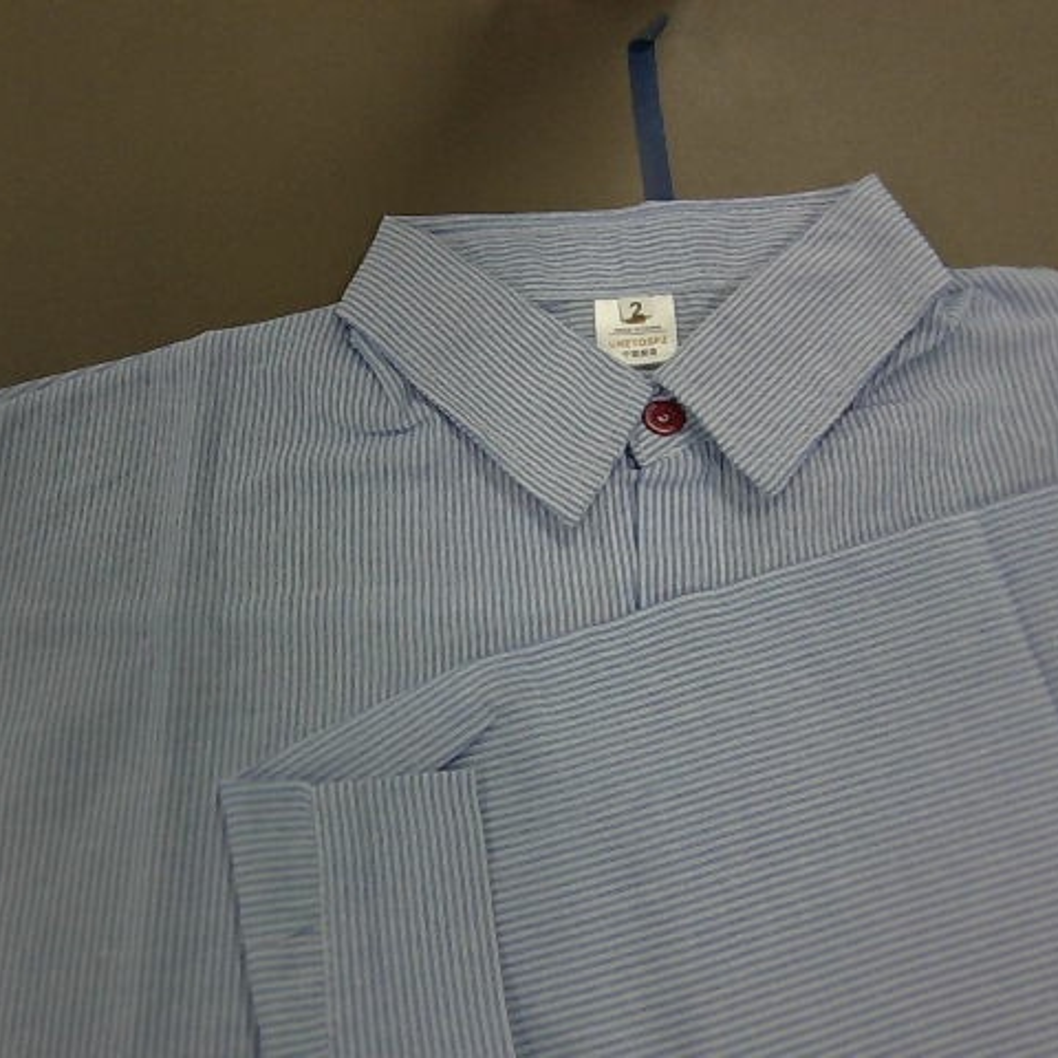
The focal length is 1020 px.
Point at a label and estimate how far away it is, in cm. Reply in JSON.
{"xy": [633, 325], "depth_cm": 32.5}
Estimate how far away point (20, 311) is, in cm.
34.3
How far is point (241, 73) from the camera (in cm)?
37.6
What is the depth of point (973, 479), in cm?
29.8
